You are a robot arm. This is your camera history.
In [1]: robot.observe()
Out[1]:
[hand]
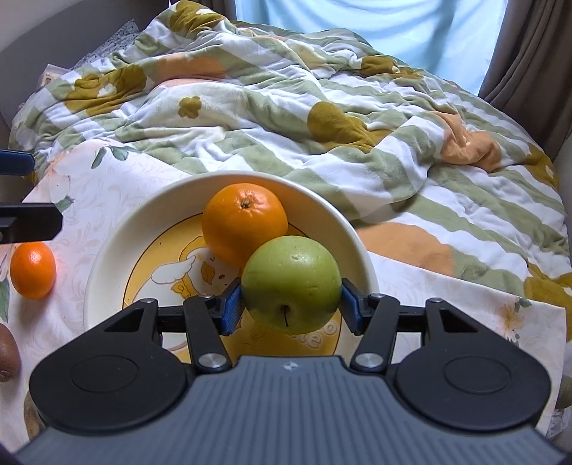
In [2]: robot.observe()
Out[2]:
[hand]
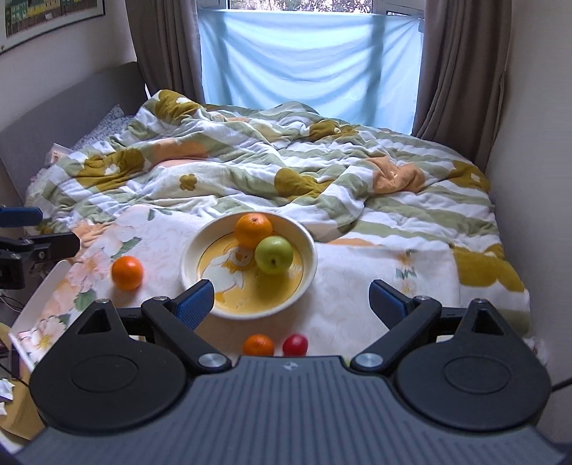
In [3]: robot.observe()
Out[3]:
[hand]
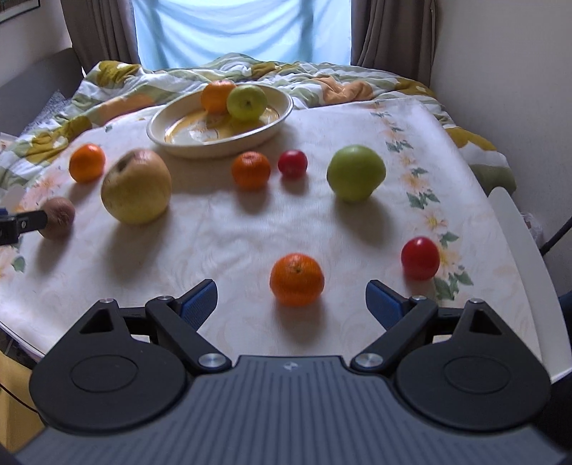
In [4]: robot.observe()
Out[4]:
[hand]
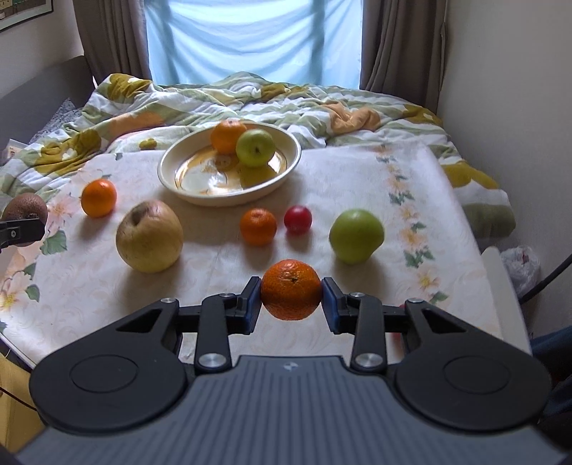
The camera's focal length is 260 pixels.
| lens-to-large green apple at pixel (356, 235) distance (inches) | 9.1 |
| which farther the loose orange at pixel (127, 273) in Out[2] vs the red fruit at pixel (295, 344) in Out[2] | loose orange |
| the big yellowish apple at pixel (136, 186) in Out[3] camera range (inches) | 7.6 |
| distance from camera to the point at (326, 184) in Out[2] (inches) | 33.0 |
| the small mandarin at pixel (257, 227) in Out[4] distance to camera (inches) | 10.2 |
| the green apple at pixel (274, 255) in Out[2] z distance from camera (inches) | 14.0 |
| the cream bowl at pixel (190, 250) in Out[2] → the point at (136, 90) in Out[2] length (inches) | 62.3 |
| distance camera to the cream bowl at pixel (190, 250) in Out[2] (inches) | 15.1 |
